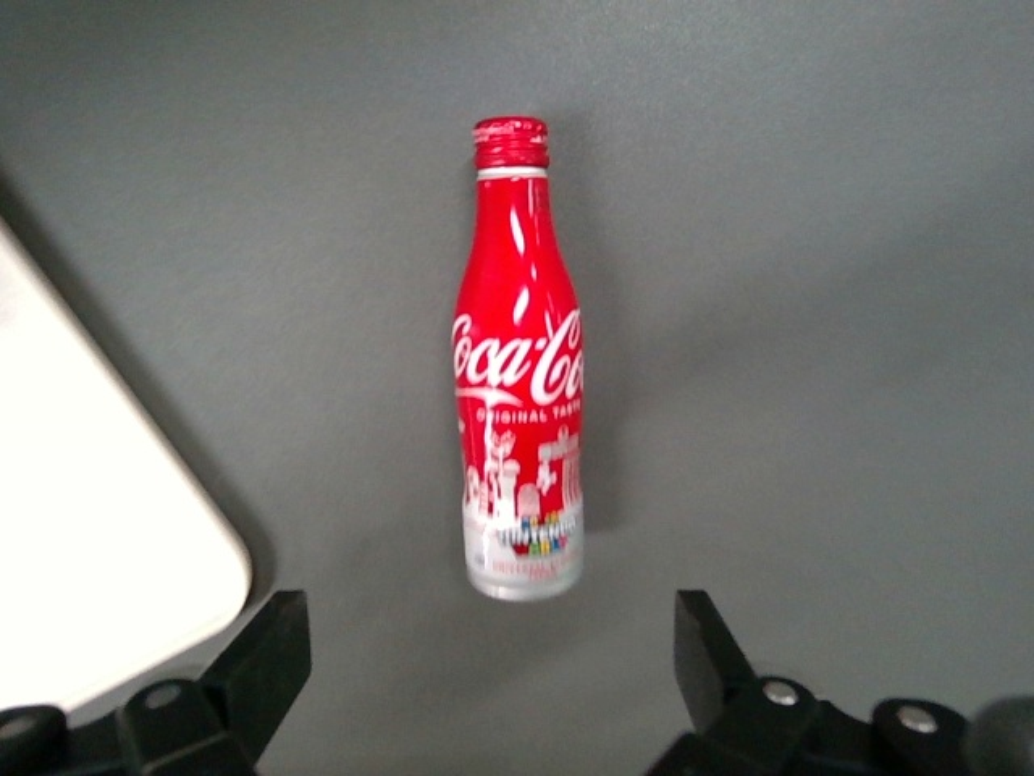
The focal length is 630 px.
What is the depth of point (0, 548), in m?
0.30
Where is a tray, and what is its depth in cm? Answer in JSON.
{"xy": [97, 485], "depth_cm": 29.4}
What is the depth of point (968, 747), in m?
0.08
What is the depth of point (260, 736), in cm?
11.6
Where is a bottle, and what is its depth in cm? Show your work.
Pixel: (521, 359)
Opposite edges: (517, 117), (517, 600)
Size in pixels = 600 - 117 = 483 px
Physical size ≈ 18.4 cm
Distance from the camera = focal length * physical size / size in pixels = 630 * 18.4 / 483 = 24.0 cm
